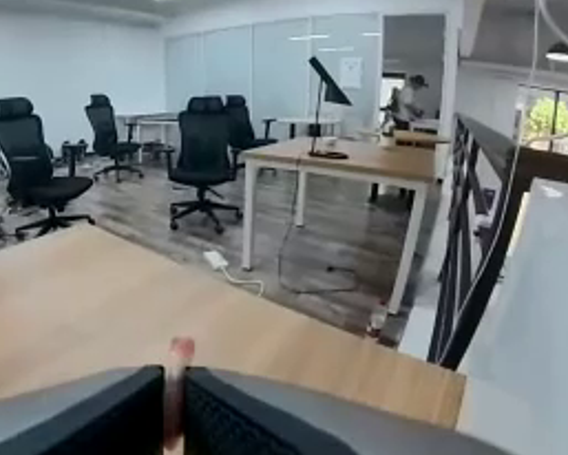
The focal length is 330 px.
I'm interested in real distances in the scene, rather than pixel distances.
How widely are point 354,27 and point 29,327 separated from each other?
218.72 inches

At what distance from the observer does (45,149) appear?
215.2cm

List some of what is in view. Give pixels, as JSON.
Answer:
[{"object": "small pink shrimp", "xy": [177, 363]}]

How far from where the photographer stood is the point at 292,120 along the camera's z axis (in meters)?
4.933

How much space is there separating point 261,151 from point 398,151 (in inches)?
35.49

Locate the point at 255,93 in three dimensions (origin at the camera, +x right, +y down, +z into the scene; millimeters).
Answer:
(-420, -2306, 5521)

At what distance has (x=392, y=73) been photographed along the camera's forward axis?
16.366ft

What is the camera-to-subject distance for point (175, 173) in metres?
2.628

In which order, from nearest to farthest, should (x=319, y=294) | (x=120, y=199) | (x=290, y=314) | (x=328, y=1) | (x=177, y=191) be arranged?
1. (x=290, y=314)
2. (x=319, y=294)
3. (x=120, y=199)
4. (x=177, y=191)
5. (x=328, y=1)

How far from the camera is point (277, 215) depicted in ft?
10.543

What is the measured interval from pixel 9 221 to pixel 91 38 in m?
4.144

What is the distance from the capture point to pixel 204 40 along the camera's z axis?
18.145 ft

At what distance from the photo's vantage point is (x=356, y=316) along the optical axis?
5.988ft

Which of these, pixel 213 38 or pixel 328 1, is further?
pixel 213 38

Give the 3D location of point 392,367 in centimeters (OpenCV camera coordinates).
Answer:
(14.9, 18.4, 44.1)

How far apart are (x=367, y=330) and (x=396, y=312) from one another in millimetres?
213

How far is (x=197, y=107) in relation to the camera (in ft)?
9.736

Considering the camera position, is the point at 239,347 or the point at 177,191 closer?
the point at 239,347
